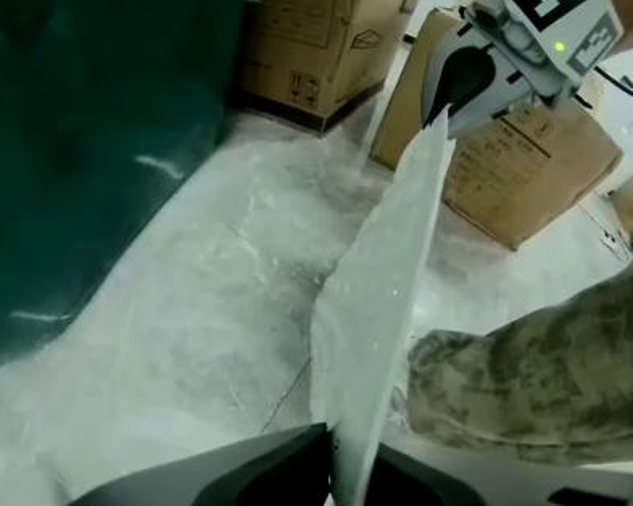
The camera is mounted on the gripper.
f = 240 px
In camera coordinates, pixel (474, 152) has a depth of 59.1 centimeters.
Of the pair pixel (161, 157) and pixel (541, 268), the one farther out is pixel (541, 268).
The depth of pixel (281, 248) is 55.0 centimeters.
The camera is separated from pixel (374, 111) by 101.1 centimeters.
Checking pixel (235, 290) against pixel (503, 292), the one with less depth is pixel (235, 290).
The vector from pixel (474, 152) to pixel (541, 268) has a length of 52.6 centimeters.
